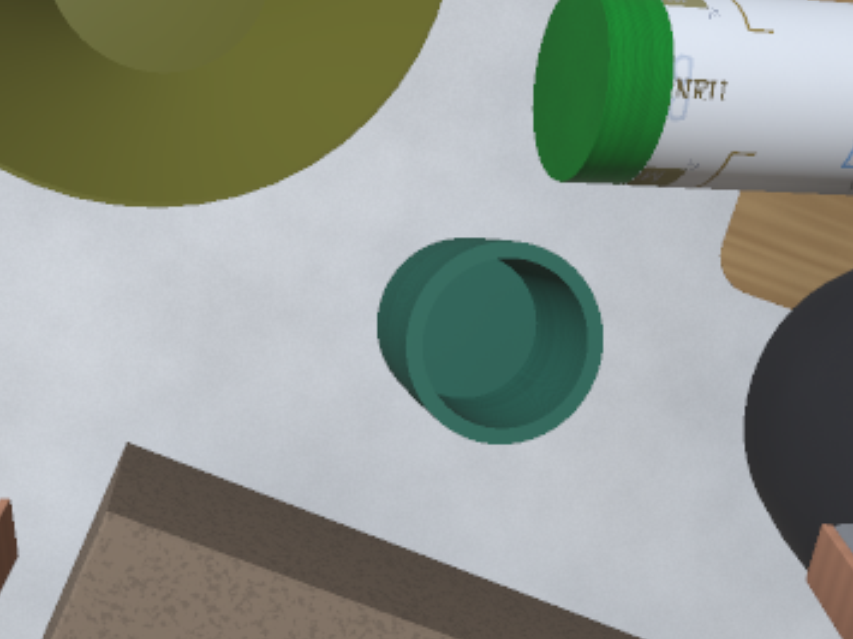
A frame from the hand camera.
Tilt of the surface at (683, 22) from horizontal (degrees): 31
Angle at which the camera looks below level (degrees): 74
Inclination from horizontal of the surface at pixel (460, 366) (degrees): 0
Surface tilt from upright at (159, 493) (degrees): 0
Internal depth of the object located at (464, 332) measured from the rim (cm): 3.3
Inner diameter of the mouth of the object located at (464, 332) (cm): 4.0
